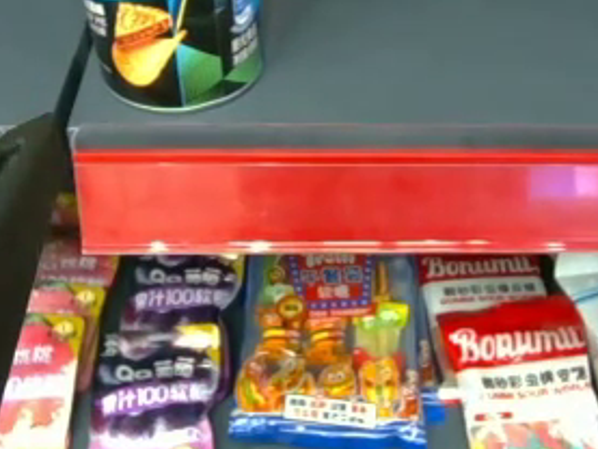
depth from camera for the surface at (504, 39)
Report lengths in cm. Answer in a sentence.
In this image, the depth of the surface at (504, 39) is roughly 30.3 centimetres.

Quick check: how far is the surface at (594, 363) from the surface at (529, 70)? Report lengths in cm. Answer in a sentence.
The 3D distance between the surface at (594, 363) and the surface at (529, 70) comes to 43.7 centimetres.

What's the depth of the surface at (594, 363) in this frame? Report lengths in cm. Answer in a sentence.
The distance from the camera to the surface at (594, 363) is 64.6 centimetres.

